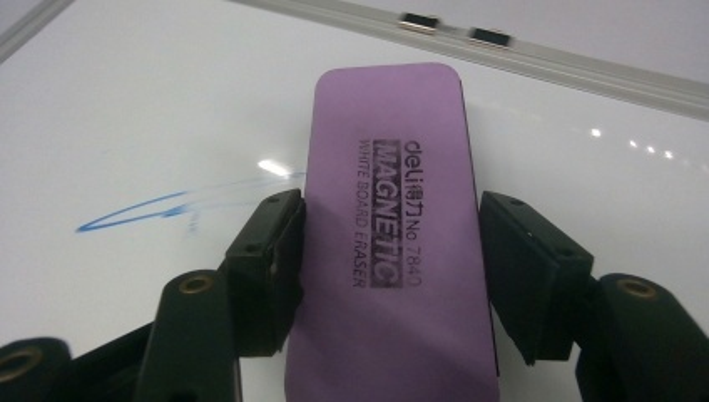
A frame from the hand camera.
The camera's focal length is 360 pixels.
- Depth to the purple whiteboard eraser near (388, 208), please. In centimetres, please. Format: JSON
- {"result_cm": 9.0}
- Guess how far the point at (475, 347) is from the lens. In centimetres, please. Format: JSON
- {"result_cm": 7.6}
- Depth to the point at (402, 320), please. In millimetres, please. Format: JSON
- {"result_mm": 79}
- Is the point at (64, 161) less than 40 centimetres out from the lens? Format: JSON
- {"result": true}
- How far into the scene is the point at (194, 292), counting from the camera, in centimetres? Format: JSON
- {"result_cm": 6.4}
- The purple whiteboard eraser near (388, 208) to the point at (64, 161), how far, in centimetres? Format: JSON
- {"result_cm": 15.8}
